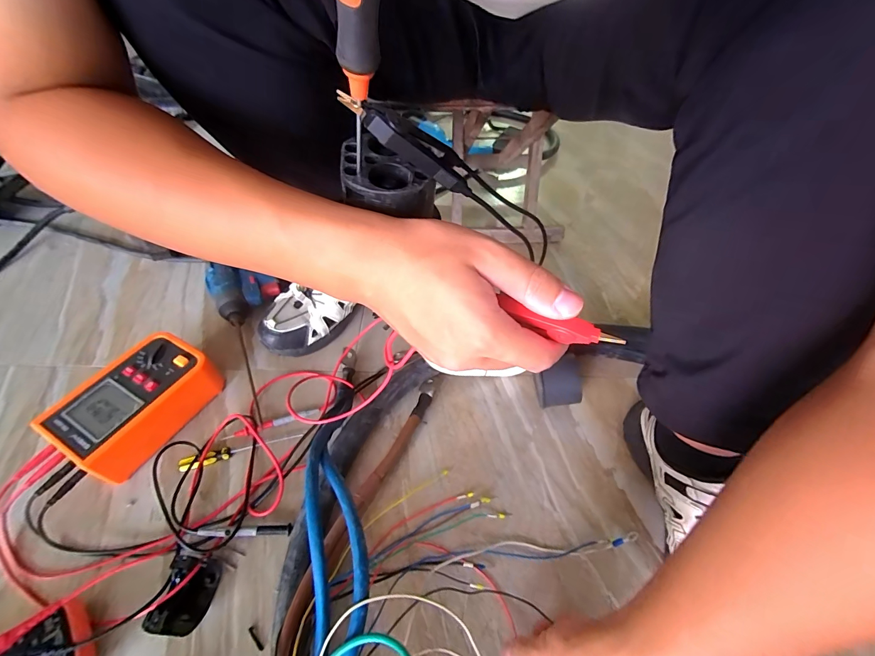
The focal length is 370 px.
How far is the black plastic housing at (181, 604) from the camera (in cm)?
34.3
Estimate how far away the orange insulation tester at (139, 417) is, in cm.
44.9
